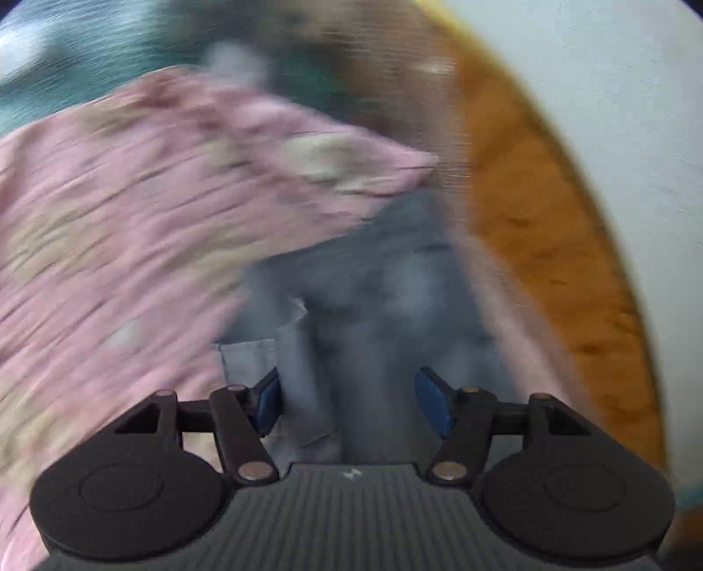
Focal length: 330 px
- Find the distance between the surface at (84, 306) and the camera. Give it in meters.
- Around 0.14 m
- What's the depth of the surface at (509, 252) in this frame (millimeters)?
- Around 472 mm
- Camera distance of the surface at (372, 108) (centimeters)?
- Around 38 cm
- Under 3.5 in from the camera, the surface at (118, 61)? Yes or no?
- No
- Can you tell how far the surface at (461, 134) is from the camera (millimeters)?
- Around 396 mm
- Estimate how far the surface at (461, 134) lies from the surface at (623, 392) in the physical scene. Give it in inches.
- Around 24 in
